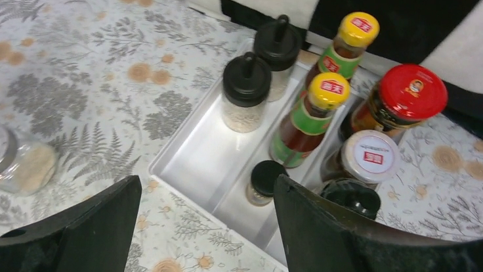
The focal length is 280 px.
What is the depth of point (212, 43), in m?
0.501
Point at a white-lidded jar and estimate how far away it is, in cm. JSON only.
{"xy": [4, 158], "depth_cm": 33.9}
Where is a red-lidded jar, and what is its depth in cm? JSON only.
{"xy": [406, 100], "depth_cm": 29.4}
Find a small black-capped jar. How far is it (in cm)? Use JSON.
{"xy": [269, 169], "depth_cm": 30.6}
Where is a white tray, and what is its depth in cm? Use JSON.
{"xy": [203, 163], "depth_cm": 42.5}
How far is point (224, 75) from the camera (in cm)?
34.9
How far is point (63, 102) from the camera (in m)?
0.480
